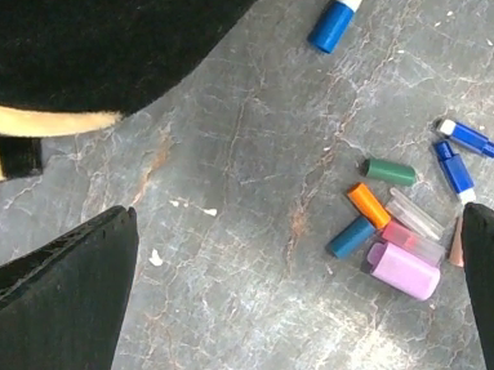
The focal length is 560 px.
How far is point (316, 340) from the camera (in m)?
0.36
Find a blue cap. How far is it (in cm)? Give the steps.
Location: (328, 32)
Opposite edges: (317, 48), (346, 5)
Size in pixels = √((346 - 317)² + (48 - 5)²) = 52 px
Actual size ≈ 3.2 cm
Distance = focal length · actual size / size in pixels = 560 · 3.2 / 52 = 34.5 cm
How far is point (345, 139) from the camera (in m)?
0.36
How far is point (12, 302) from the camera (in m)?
0.09
